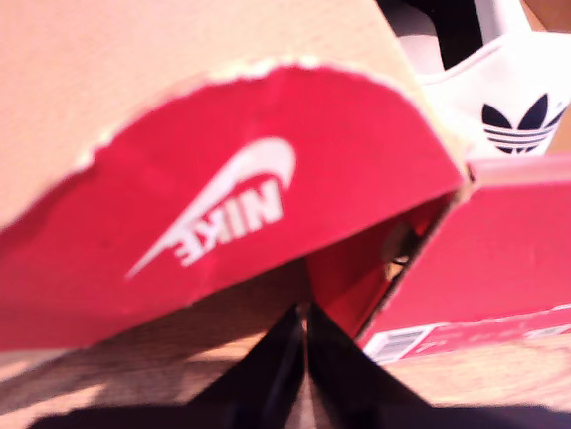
camera range to the spot at (165, 374) (inches)	6.3
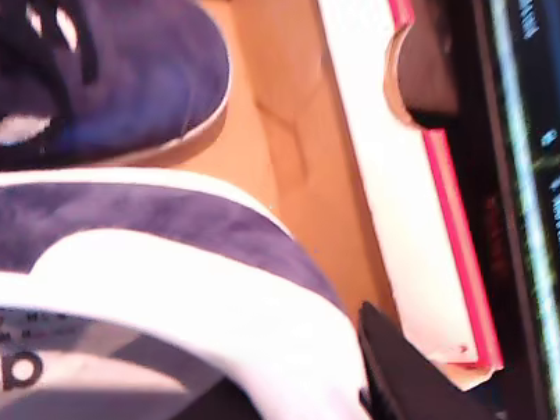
camera range to the spot at (341, 253) (inches)	10.5
